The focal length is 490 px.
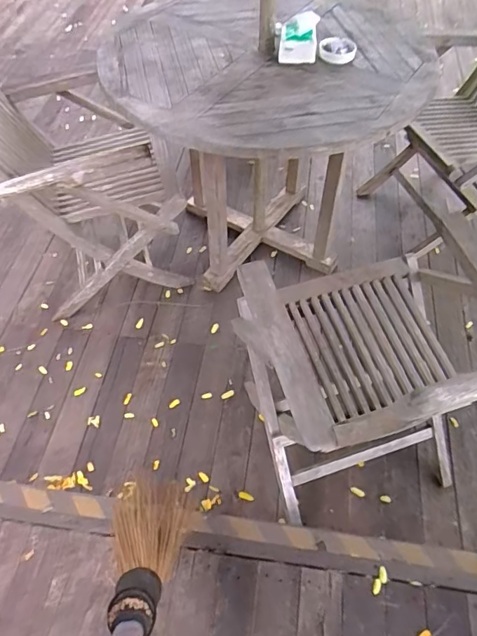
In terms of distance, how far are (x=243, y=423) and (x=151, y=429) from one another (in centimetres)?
28.4

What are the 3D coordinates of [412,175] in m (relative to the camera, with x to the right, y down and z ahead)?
(0.759, -0.622, 2.124)

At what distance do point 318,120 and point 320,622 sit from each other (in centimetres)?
114.5

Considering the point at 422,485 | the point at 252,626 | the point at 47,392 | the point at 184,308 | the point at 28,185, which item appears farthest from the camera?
the point at 184,308

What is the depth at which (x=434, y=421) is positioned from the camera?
1.36 metres

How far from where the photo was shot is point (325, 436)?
854 millimetres

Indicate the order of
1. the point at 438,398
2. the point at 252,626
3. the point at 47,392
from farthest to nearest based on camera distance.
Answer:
1. the point at 47,392
2. the point at 252,626
3. the point at 438,398

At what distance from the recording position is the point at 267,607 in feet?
3.65

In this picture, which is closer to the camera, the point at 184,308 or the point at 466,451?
the point at 466,451

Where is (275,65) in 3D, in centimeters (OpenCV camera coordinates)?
(9.7, -66.3, 128.2)

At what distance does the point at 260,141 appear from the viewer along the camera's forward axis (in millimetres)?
1116

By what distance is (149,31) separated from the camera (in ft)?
4.55

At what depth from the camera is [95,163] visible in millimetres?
1236

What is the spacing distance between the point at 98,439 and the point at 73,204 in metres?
0.71

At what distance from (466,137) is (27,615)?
5.764 ft

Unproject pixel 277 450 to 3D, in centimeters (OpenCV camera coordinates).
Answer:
(10.0, 33.8, 124.7)

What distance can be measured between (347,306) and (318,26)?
75.5cm

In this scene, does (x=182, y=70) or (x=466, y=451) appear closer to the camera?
(x=182, y=70)

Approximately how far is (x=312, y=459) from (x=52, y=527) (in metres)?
0.68

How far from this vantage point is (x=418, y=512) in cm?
136.1

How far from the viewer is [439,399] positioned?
0.51m

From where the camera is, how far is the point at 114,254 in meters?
1.55

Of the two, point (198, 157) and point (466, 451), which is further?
point (198, 157)
